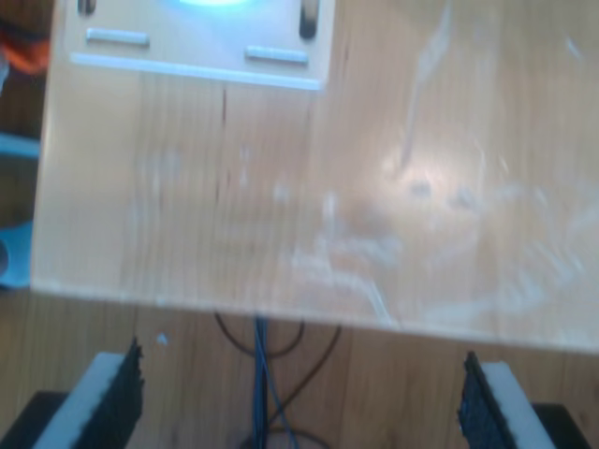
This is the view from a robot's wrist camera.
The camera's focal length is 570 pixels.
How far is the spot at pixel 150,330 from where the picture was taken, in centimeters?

approx. 85.5 cm

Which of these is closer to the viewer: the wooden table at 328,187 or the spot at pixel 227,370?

the wooden table at 328,187

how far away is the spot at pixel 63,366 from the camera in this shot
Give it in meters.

approx. 0.864 m

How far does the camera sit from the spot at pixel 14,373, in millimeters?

approx. 866 mm

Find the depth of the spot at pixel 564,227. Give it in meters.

approx. 0.297 m

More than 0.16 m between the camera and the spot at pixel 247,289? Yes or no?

yes

